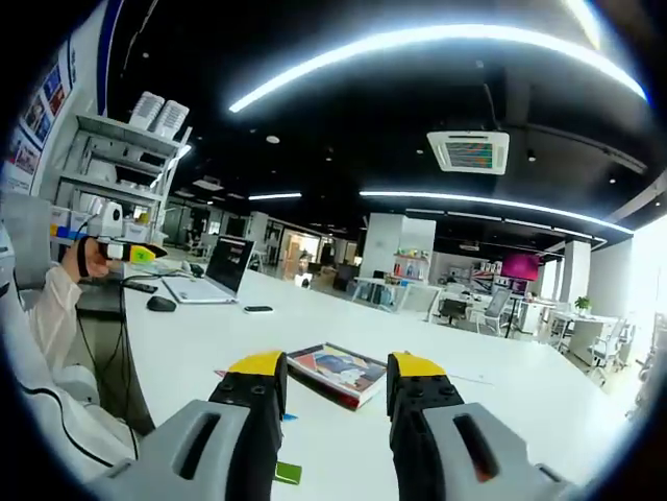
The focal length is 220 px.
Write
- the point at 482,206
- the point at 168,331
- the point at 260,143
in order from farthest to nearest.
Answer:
1. the point at 482,206
2. the point at 260,143
3. the point at 168,331

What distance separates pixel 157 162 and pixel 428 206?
5142mm

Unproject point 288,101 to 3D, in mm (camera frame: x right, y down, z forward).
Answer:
(-610, -1867, 2236)

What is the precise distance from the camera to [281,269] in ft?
16.32

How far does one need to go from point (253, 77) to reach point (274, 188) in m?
3.17

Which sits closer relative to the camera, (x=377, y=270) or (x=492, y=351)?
(x=492, y=351)

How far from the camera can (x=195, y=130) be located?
287.7 cm

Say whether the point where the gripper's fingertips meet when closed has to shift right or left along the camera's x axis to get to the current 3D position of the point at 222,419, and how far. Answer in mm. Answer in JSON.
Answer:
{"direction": "left", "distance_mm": 48}

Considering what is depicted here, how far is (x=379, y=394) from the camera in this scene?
36.3 centimetres

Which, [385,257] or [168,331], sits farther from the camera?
[385,257]

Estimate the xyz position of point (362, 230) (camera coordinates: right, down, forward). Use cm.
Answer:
(61.9, -54.3, 544.8)

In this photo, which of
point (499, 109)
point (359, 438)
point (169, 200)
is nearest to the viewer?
point (359, 438)

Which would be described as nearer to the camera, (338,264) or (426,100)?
(426,100)

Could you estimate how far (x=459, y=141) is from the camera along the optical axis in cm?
184.1

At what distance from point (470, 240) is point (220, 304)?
5108 millimetres

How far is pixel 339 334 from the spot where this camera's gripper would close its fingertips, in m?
0.60

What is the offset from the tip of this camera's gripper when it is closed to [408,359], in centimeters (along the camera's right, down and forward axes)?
(2.2, -0.4, -3.5)

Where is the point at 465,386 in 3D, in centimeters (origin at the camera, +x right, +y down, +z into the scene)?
(30.7, 32.3, 39.1)

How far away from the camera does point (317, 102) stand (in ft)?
7.25

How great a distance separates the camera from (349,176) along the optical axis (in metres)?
3.97

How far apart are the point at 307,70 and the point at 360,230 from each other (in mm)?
4151

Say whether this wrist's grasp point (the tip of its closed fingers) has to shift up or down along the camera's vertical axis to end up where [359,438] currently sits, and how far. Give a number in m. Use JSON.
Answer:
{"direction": "down", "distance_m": 0.212}

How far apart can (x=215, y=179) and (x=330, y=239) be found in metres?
3.28

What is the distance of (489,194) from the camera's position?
2.97 m

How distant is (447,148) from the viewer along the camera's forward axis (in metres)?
2.04

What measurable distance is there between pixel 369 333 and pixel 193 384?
0.61 metres

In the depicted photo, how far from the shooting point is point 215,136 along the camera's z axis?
3.06 metres
